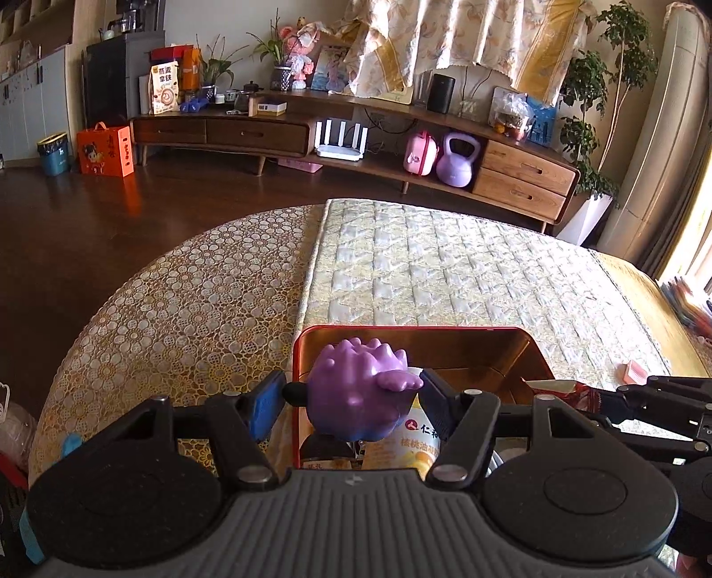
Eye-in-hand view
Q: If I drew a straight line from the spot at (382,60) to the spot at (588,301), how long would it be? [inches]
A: About 60.1 in, straight-line.
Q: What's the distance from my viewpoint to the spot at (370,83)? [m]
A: The spot at (370,83) sits about 1.448 m away.
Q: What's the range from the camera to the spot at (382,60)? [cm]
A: It's roughly 134.9 cm from the lens.
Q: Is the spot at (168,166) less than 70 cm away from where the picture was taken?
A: Nope
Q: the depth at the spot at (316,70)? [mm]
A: Approximately 1501 mm.
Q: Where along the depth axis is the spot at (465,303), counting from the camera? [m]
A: Approximately 0.354 m.
